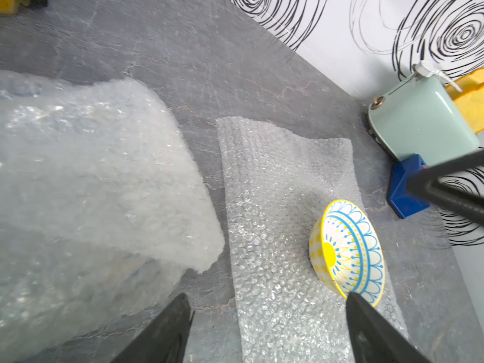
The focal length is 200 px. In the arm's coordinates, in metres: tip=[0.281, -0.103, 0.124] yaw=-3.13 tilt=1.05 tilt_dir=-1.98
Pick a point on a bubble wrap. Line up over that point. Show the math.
Bubble wrap: at (286, 173)
Where the gripper would land: (192, 293)
Gap right in the picture ~ 0.113 m
Gap up in the picture ~ 0.147 m
Picture right, in the arm's axes = (cos(yaw), sin(yaw)) = (cos(-3.13), sin(-3.13)) = (-1.000, -0.012)
Picture up, in the arm's axes = (-sin(yaw), cos(yaw)) = (0.012, -1.000)
Move = gap right * picture right + gap up * picture up = 0.113 * (-1.000, -0.012) + 0.147 * (0.012, -1.000) = (-0.111, -0.148) m
New position = tip + move = (0.281, -0.103) + (-0.111, -0.148) = (0.170, -0.251) m
Length of the move = sqrt((-0.111)**2 + (-0.148)**2) = 0.185 m
Already lined up (within 0.02 m)? 0.185 >= 0.02, so no
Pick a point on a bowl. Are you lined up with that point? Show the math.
Bowl: at (346, 257)
Where the gripper would land: (192, 293)
Gap right in the picture ~ 0.194 m
Gap up in the picture ~ 0.038 m
Picture right, in the arm's axes = (cos(yaw), sin(yaw)) = (cos(-3.13), sin(-3.13)) = (-1.000, -0.012)
Picture up, in the arm's axes = (-sin(yaw), cos(yaw)) = (0.012, -1.000)
Move = gap right * picture right + gap up * picture up = 0.194 * (-1.000, -0.012) + 0.038 * (0.012, -1.000) = (-0.194, -0.040) m
New position = tip + move = (0.281, -0.103) + (-0.194, -0.040) = (0.087, -0.143) m
Length of the move = sqrt((-0.194)**2 + (-0.040)**2) = 0.198 m
Lined up (within 0.02 m)? 0.198 >= 0.02, so no
